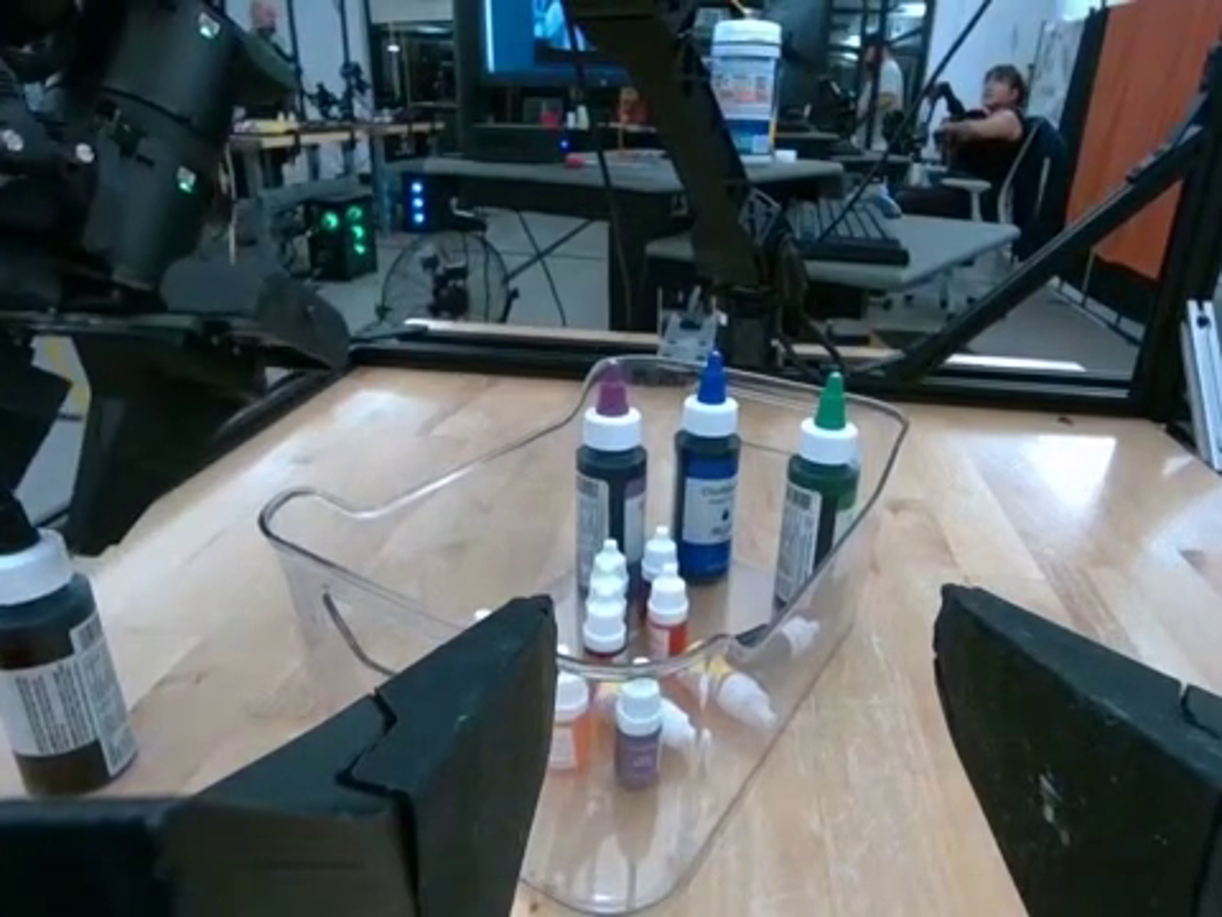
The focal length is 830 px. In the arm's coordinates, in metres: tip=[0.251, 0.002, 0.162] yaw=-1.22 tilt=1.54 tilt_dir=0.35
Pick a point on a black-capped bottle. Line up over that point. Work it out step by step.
Black-capped bottle: at (31, 610)
Where the gripper would land: below the image
Offset right in the image ≈ -0.214 m
Offset up in the image ≈ 0.137 m
Image right, in the arm's axes = (cos(yaw), sin(yaw)) = (cos(-1.22), sin(-1.22)) = (0.344, -0.939)
Image up, in the arm's axes = (-sin(yaw), cos(yaw)) = (0.939, 0.344)
Move = offset right * image right + offset up * image up = -0.214 * (0.344, -0.939) + 0.137 * (0.939, 0.344) = (0.055, 0.248) m
Goal = tip + move = (0.251, 0.002) + (0.055, 0.248) = (0.306, 0.250) m
Length of the move = sqrt(0.055^2 + 0.248^2) = 0.254 m
Already lined up (within 0.02 m)? 0.254 >= 0.02, so no
